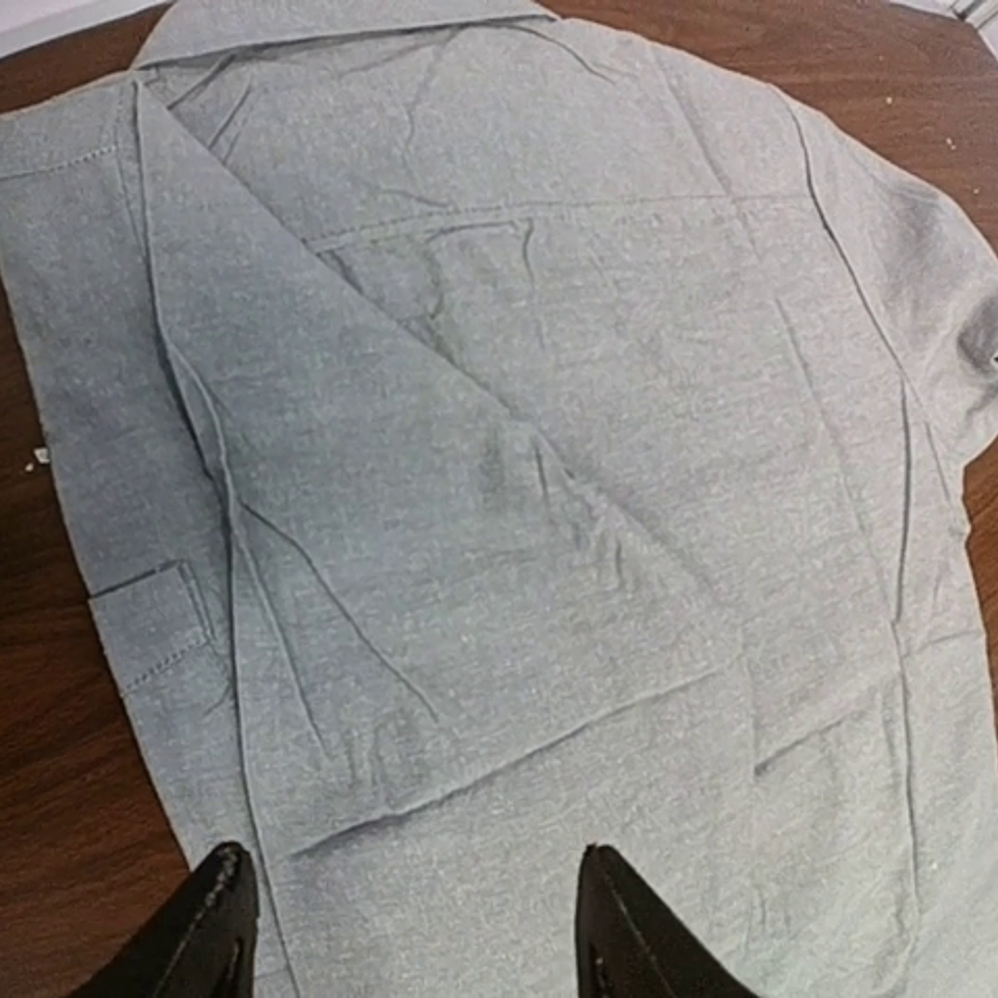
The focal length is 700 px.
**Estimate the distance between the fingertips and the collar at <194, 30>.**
0.27 m

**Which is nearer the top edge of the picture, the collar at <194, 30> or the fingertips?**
the collar at <194, 30>

